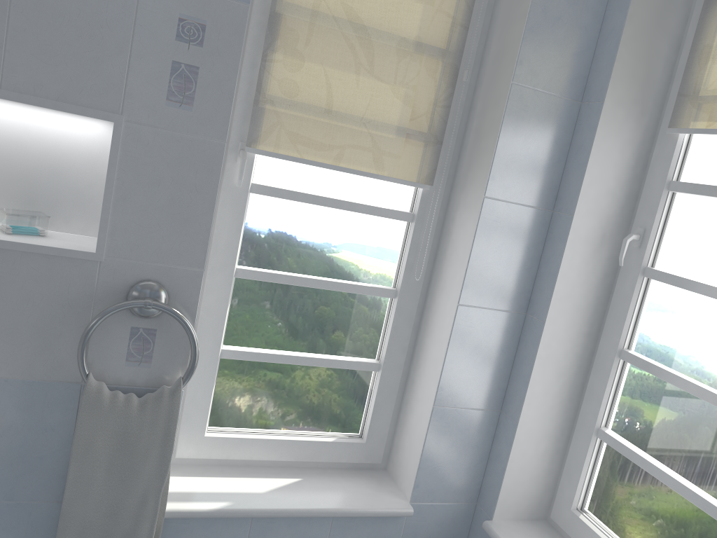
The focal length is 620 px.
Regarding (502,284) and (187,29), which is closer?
(187,29)

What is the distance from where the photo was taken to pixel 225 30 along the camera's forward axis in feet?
4.93

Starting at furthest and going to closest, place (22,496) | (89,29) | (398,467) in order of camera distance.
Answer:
(398,467)
(22,496)
(89,29)

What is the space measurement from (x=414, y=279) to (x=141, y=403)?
3.01ft

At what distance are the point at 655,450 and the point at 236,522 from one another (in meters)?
1.20

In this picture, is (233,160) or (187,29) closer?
(187,29)

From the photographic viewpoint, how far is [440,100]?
6.25 feet

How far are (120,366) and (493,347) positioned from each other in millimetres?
1105

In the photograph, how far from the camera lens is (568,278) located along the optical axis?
1.88 meters

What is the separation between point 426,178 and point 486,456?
93 cm

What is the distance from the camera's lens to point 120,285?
1.55 m

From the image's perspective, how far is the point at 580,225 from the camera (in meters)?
1.85

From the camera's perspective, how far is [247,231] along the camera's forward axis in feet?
6.01

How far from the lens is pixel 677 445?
5.39ft

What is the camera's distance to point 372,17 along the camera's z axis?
1.78 metres

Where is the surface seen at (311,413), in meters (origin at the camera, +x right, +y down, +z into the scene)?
(-0.15, 0.47, 2.04)

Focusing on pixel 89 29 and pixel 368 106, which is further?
pixel 368 106

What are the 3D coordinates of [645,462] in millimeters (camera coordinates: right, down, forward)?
(796, 537, 1724)

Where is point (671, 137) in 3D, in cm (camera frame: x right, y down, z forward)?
(90, -38, 178)

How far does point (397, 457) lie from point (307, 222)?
86cm

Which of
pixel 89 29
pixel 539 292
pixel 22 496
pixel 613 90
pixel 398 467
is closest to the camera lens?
pixel 89 29

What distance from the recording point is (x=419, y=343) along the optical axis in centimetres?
208

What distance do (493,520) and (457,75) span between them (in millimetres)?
1408
